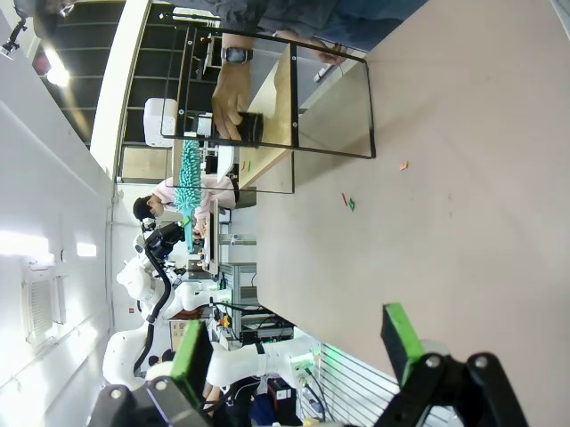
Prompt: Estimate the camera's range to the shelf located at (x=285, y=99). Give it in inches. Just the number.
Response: 20.4

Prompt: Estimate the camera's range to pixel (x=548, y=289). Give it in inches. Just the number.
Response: 9.5

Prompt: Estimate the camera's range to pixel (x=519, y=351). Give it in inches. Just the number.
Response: 10.4

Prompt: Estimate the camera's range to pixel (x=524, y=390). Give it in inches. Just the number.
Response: 9.7

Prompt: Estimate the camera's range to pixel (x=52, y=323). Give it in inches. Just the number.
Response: 103.8

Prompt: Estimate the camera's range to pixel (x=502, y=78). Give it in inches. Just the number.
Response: 11.3

